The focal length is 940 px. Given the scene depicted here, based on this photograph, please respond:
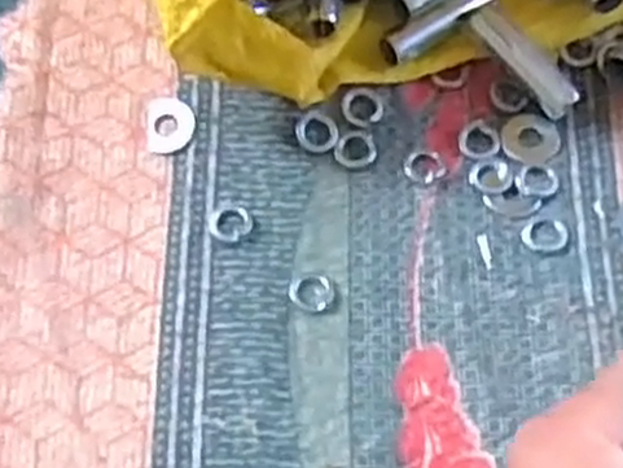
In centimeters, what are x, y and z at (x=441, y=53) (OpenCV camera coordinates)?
(4.3, -5.9, 31.6)

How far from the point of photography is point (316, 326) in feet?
0.92

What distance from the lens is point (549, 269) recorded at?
0.946 ft

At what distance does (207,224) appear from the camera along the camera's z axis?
29.0 cm

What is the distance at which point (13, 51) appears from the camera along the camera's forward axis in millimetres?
310

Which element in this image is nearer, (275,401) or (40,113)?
(275,401)

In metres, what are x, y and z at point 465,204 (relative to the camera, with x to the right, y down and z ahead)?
(0.048, -0.009, 0.298)

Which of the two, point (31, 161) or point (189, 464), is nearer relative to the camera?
point (189, 464)

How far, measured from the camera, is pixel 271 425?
265mm

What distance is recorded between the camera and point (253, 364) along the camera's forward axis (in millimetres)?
273

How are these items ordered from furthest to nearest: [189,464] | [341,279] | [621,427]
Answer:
[341,279] > [189,464] > [621,427]

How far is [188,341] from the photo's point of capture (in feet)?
0.90

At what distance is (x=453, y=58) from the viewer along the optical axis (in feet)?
1.04

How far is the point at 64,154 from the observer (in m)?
0.30

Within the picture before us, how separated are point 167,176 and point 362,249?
0.07 meters

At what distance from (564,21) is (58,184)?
0.17 meters

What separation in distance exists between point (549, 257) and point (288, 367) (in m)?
0.09

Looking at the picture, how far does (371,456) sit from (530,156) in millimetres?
111

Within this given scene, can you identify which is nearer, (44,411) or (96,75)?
(44,411)

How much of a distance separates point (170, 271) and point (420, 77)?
0.345ft

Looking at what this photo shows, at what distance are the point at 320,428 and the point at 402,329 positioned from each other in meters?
0.04

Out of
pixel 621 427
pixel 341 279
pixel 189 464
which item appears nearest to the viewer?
pixel 621 427

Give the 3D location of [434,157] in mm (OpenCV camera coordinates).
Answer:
(39, -24, 303)
